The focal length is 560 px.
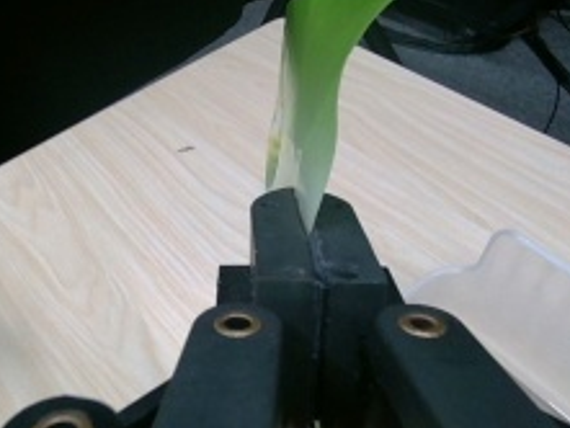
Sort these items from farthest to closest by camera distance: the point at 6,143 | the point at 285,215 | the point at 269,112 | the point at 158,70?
the point at 158,70, the point at 6,143, the point at 269,112, the point at 285,215

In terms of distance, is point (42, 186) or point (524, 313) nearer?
point (524, 313)

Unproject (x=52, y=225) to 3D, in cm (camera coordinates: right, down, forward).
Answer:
(-18.7, 0.9, 43.9)

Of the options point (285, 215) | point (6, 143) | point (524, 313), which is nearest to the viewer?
point (285, 215)

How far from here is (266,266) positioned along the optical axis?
83 mm

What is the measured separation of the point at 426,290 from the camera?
32.0cm

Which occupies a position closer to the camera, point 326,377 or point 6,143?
point 326,377

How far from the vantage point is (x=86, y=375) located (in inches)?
13.79

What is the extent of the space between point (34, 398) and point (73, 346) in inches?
1.53

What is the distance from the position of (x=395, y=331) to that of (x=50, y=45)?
1.22m

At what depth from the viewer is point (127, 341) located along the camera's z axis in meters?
0.36

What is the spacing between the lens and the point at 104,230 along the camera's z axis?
1.414ft

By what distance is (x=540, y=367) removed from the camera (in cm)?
32.1

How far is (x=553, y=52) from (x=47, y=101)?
1353mm

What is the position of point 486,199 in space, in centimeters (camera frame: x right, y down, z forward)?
(14.8, -1.1, 42.7)

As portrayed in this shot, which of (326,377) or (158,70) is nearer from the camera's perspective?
(326,377)

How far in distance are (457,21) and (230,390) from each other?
171.8 cm

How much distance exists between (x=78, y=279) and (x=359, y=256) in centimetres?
35.6

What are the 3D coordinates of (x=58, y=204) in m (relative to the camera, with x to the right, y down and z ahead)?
(-0.189, -0.008, 0.454)

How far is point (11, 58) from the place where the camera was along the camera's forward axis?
1072 mm

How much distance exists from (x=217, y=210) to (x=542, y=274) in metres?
0.24

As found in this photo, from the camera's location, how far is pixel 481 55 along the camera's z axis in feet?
5.41

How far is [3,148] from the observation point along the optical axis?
3.814ft
